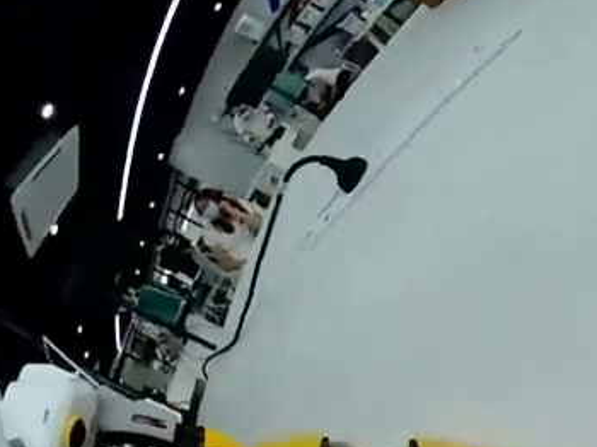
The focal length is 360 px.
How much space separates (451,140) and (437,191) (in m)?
0.034

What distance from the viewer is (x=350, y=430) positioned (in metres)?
0.134

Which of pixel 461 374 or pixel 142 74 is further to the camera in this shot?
pixel 142 74

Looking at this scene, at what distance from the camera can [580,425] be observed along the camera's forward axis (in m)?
0.057

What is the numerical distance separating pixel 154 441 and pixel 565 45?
0.346m

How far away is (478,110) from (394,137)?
81mm

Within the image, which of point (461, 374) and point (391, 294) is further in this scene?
point (391, 294)

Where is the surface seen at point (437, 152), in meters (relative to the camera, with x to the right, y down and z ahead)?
(0.073, -0.040, 0.182)

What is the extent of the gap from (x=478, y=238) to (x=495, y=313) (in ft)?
0.112

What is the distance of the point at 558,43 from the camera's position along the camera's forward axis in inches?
5.17

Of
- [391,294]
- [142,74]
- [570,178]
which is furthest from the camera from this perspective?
[142,74]

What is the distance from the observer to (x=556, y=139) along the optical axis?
0.110 meters

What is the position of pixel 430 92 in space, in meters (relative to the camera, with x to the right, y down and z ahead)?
(0.087, -0.094, 0.228)

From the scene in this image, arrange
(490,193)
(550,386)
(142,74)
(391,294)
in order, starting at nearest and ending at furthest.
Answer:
(550,386) < (490,193) < (391,294) < (142,74)

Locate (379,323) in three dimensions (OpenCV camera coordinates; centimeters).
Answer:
(3.6, 4.4, 15.3)

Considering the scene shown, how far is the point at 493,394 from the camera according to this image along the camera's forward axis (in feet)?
0.281

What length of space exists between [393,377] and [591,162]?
0.110m

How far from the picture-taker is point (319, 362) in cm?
18.4

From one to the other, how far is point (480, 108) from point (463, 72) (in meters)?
0.053

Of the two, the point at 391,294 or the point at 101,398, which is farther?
the point at 101,398

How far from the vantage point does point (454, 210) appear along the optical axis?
14.5 centimetres

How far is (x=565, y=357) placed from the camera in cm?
7.1

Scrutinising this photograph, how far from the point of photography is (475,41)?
8.30 inches
